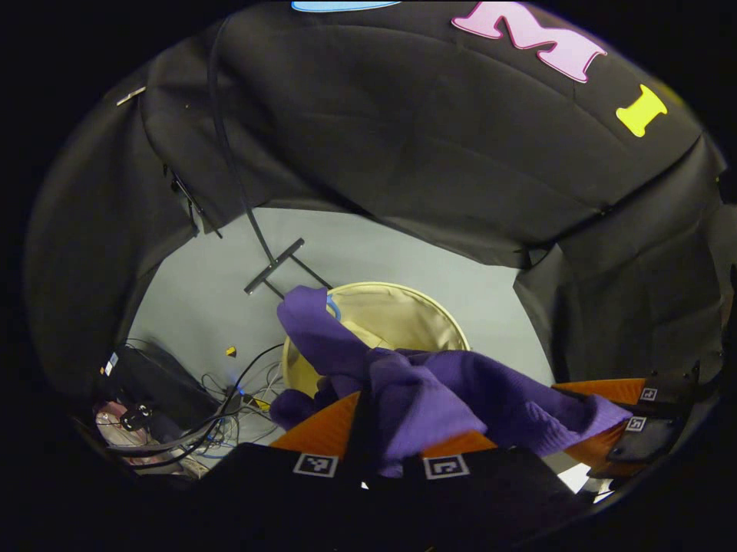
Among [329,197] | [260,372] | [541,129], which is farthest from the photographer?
[329,197]

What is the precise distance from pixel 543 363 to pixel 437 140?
988 mm

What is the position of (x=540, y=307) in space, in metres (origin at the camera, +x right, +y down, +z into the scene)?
(0.655, 0.137, 0.764)

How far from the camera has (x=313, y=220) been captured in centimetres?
89.1

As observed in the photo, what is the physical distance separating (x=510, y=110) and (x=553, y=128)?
0.395 feet

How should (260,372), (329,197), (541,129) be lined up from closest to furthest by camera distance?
1. (541,129)
2. (260,372)
3. (329,197)

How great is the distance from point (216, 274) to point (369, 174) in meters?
0.695

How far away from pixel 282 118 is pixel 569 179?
821mm

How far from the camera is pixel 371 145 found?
0.579m

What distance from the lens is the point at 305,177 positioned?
709mm

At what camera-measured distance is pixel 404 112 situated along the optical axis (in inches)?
18.54

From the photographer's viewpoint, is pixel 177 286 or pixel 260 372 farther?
pixel 177 286

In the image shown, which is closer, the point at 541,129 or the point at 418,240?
the point at 541,129

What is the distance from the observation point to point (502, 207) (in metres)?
0.657

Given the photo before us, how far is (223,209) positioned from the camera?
862 mm

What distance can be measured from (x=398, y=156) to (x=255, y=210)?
2.082 feet

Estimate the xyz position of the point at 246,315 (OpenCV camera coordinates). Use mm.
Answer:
(-415, 149, 753)

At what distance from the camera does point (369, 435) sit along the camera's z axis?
0.083 metres

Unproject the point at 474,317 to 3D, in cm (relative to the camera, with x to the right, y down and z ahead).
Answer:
(36.1, 16.4, 77.7)

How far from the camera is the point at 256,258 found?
847 millimetres

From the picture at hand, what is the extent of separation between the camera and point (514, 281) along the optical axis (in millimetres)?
827

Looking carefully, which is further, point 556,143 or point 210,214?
point 210,214

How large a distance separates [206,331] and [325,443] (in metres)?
0.876
